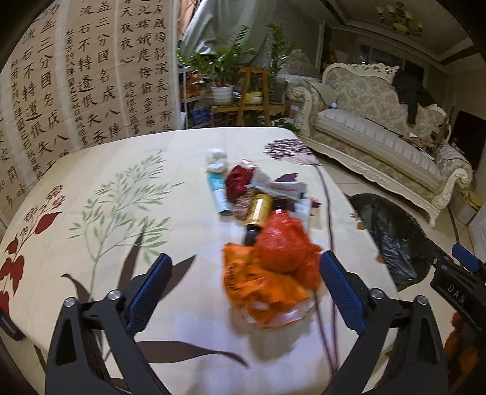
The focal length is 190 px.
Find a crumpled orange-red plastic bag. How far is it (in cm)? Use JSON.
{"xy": [270, 267], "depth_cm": 14.8}
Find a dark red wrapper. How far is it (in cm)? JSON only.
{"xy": [238, 179], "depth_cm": 25.1}
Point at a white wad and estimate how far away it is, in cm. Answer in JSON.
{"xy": [216, 159], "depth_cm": 29.3}
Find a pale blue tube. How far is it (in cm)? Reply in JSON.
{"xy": [217, 191], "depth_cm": 25.7}
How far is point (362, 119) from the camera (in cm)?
133.4
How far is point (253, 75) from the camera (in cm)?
104.1
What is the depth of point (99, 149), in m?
0.39
